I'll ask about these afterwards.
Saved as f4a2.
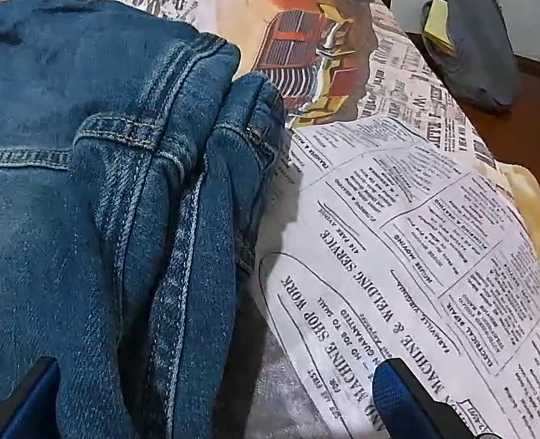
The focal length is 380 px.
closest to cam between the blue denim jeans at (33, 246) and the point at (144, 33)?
blue denim jeans at (33, 246)
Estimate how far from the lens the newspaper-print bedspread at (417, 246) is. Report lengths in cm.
18.0
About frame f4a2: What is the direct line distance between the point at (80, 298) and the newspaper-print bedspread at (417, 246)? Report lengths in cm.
15.2
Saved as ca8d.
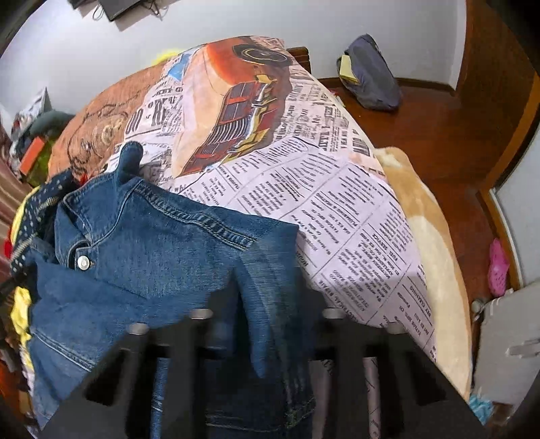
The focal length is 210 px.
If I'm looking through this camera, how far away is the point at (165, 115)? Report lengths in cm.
29.6
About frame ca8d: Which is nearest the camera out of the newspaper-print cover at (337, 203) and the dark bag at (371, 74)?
newspaper-print cover
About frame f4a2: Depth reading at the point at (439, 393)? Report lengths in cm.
13.2
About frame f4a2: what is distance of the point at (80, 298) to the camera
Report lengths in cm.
10.4
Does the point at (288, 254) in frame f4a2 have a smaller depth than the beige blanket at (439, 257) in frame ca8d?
nope
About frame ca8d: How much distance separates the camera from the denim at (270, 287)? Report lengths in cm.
10.5
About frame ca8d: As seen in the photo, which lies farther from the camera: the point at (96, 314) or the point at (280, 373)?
point at (96, 314)
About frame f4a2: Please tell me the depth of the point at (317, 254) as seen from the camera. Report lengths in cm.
18.2
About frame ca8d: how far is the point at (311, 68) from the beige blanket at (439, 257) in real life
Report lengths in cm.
136.3
